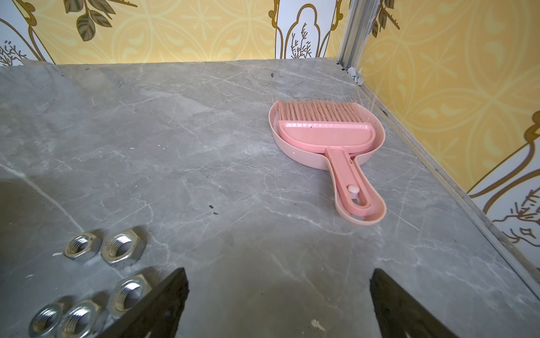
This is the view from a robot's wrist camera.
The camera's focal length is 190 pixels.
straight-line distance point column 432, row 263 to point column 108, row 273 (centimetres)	27.0
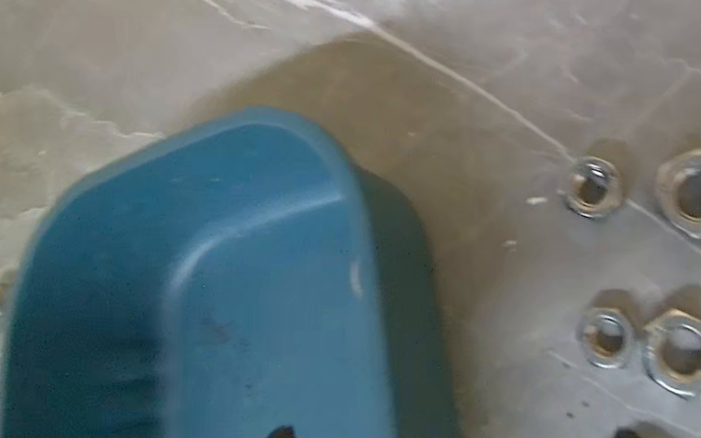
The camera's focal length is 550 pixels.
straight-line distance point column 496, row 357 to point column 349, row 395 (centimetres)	6.1
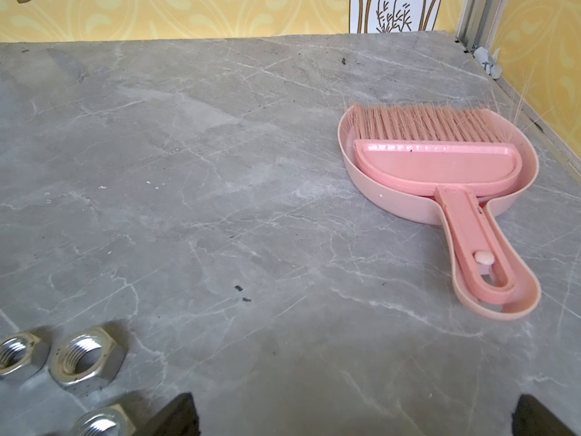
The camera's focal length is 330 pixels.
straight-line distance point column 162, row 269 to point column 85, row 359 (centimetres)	5.3
